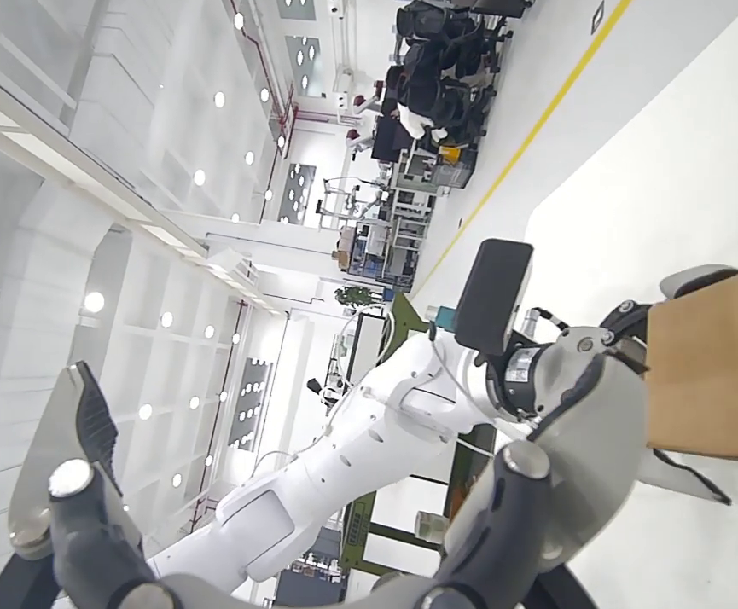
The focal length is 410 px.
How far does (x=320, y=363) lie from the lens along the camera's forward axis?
6.10 meters

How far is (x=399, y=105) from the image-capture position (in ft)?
10.47

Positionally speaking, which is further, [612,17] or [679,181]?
[612,17]

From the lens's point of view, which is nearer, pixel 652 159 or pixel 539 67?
pixel 652 159

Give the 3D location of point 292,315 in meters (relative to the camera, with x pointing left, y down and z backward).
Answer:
(1.287, 0.189, -6.415)

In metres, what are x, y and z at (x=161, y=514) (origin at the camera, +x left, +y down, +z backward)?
(3.020, 3.056, -5.264)

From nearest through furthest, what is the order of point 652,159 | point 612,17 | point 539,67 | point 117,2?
point 652,159
point 612,17
point 539,67
point 117,2

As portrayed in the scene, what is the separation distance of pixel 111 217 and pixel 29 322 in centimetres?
134.2

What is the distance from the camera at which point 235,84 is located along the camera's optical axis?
214.28 inches

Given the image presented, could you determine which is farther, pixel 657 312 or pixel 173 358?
pixel 173 358

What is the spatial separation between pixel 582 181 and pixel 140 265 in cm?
497.4

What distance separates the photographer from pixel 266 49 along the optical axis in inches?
230.75

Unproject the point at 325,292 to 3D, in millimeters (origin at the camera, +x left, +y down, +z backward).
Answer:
(702, -149, -6004)

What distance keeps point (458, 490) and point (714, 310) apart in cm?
110.7

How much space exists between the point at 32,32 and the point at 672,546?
4.80 meters

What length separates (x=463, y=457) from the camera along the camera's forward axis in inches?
48.23

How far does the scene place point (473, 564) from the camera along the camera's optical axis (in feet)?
0.21

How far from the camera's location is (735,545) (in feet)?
0.79

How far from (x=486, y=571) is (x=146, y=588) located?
53 mm

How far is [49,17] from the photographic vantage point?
3183 millimetres

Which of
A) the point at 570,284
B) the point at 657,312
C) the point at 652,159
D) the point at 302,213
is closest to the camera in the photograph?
the point at 657,312

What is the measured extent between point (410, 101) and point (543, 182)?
4.632ft

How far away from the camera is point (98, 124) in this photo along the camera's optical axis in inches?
135.99
